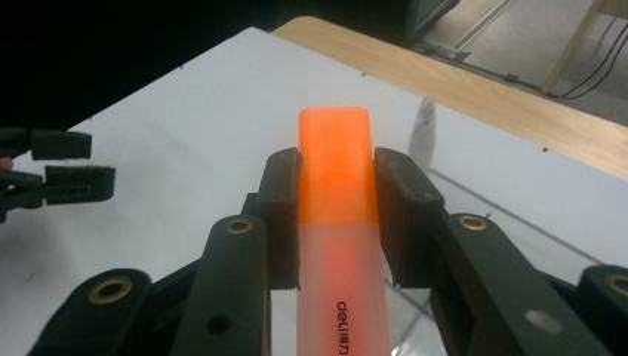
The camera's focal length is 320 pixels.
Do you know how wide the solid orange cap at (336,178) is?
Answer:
19 millimeters
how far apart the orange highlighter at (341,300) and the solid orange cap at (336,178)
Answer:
31 millimeters
